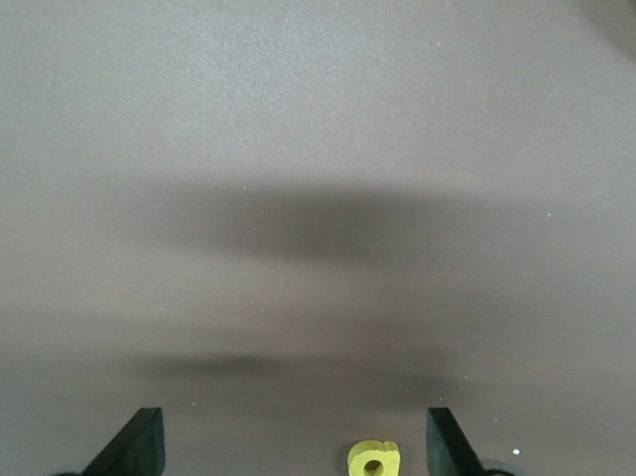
As seen in the photo, which lies farther from the camera: point column 618, row 14 or point column 43, row 448?
Point column 43, row 448.
As seen in the photo, which lies farther from the camera: point column 265, row 443 or point column 574, row 70?
Point column 265, row 443.
distance from camera to point column 305, row 338?
209 millimetres.
